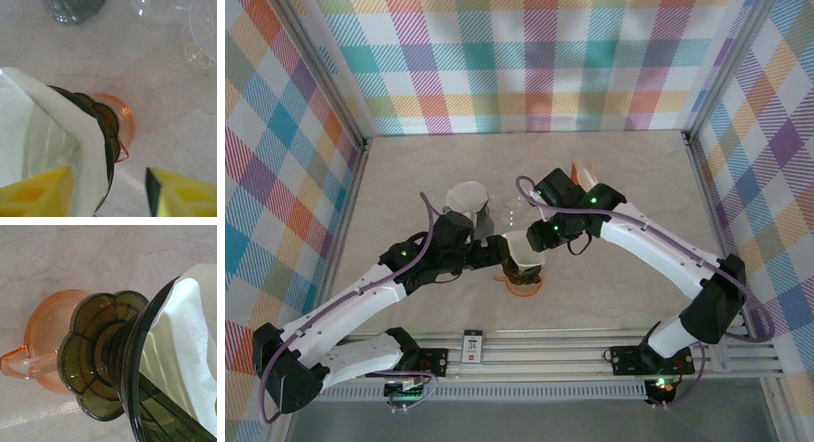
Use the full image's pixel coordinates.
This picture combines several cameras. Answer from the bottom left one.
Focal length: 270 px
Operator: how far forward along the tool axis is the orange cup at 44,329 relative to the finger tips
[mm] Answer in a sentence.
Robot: The forward distance from the fingertips along the tool axis to the orange cup at 44,329 is 144mm.
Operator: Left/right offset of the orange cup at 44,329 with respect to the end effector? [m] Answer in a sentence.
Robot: Laterally, the orange cup at 44,329 lies away from the gripper tips by 0.038m to the left.
